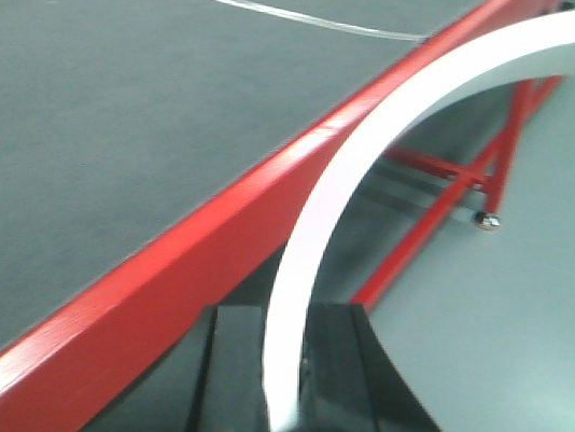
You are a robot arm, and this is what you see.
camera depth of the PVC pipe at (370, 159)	11.8 centimeters
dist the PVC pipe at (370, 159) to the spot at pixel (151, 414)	6.8 centimeters
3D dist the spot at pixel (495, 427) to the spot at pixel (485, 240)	69.2 centimeters
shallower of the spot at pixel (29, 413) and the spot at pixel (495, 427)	The spot at pixel (29, 413)
